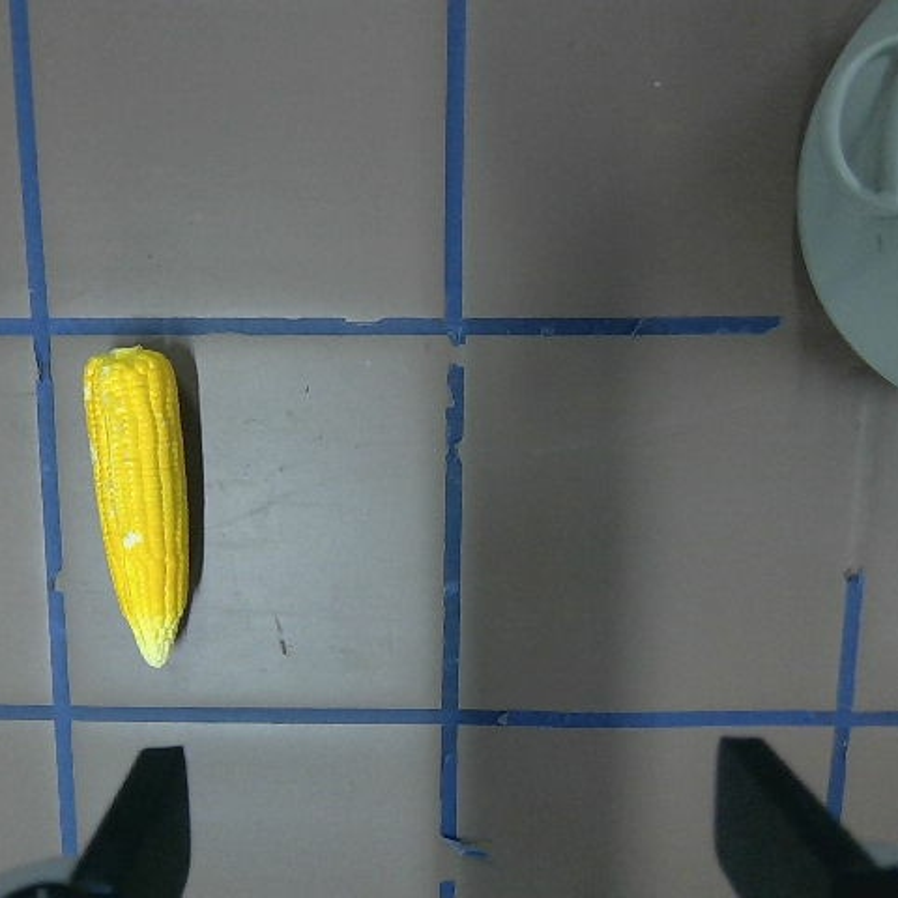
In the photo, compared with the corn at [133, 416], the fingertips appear lower.
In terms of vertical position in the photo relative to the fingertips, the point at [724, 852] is further down.
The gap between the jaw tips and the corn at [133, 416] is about 14 inches.
